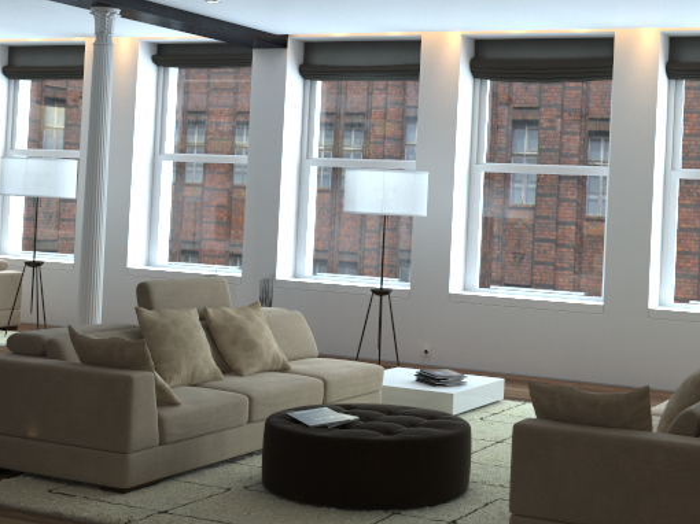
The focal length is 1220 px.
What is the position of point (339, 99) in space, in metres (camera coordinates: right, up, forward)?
(-0.10, 1.59, 11.86)

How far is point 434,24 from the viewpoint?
10.2m

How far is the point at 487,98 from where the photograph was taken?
11.1 m

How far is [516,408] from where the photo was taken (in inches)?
347

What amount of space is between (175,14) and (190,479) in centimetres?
502

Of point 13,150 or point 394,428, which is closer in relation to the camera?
point 394,428

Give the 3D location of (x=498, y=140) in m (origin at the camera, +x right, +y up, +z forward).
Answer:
(1.36, 1.11, 11.03)

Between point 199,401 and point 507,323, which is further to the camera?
point 507,323

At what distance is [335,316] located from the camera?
453 inches

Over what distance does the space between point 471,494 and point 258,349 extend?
190 centimetres

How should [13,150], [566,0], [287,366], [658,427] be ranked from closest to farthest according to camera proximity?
1. [658,427]
2. [287,366]
3. [566,0]
4. [13,150]

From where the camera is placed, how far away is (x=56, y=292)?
1317cm

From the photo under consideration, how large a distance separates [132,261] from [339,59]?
3.04 meters

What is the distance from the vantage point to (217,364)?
747cm

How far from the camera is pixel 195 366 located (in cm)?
705

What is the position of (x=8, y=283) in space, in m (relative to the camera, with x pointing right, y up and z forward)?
(-3.37, -0.19, 12.60)

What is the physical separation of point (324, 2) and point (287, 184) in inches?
110

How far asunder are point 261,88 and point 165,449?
618 cm

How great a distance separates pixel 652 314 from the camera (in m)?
9.98

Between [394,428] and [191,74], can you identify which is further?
[191,74]

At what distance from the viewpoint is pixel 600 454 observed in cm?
483

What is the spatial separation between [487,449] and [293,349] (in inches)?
62.3

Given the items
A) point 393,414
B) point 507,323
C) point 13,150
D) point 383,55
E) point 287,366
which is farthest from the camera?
point 13,150
